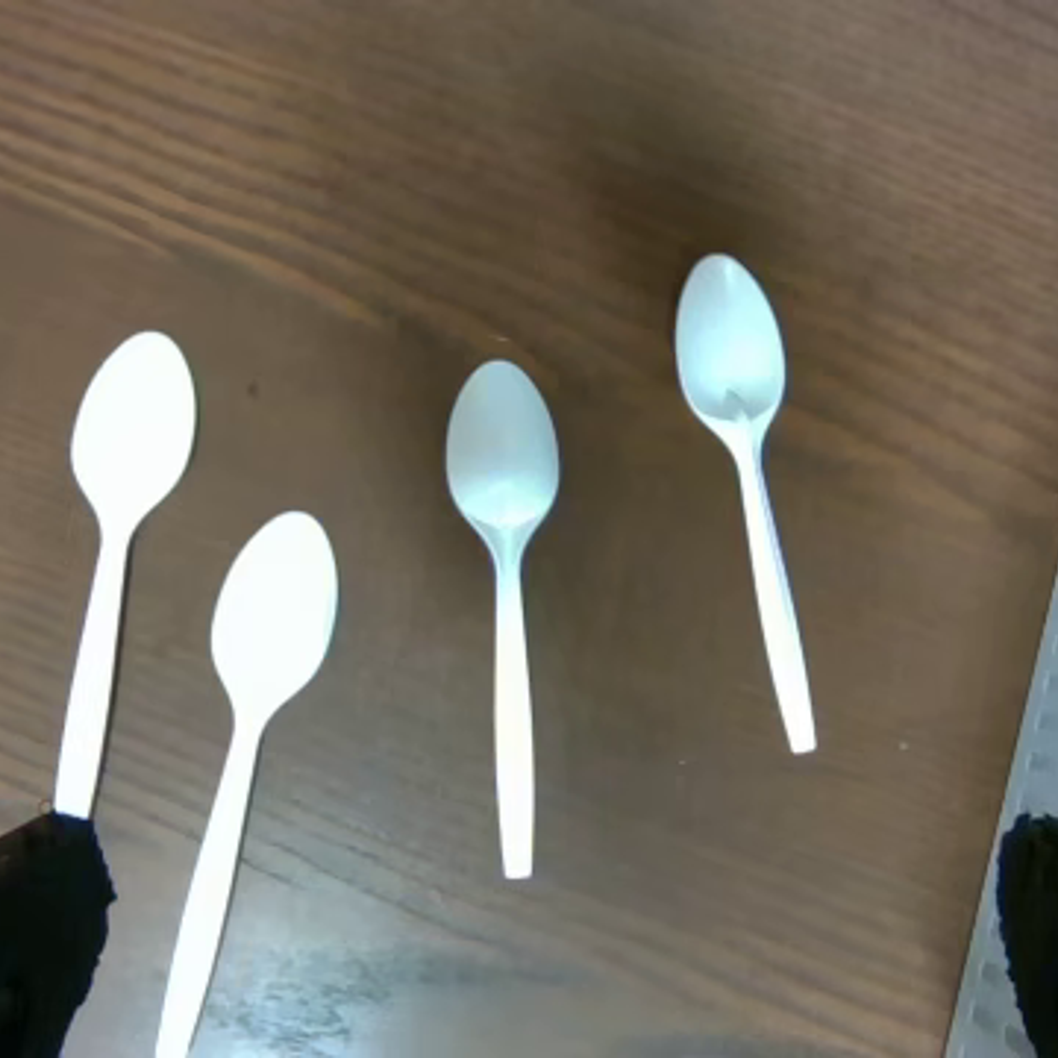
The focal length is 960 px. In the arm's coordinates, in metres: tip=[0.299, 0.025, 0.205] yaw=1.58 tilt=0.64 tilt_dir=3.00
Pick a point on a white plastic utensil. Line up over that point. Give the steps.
White plastic utensil: pixel (498, 445)
Going straight down, the gripper lands at: (461, 755)
Gap right in the image ~ 0.009 m
Gap up in the image ~ 0.101 m
Image right, in the arm's axes = (cos(yaw), sin(yaw)) = (cos(1.58), sin(1.58)) = (-0.009, 1.000)
Image up, in the arm's axes = (-sin(yaw), cos(yaw)) = (-1.000, -0.009)
Move = gap right * image right + gap up * image up = 0.009 * (-0.009, 1.000) + 0.101 * (-1.000, -0.009) = (-0.101, 0.008) m
New position = tip + move = (0.299, 0.025) + (-0.101, 0.008) = (0.198, 0.033) m
Distance to move = sqrt((-0.101)**2 + 0.008**2) = 0.101 m
Already lined up (within 0.02 m)? 0.101 >= 0.02, so no
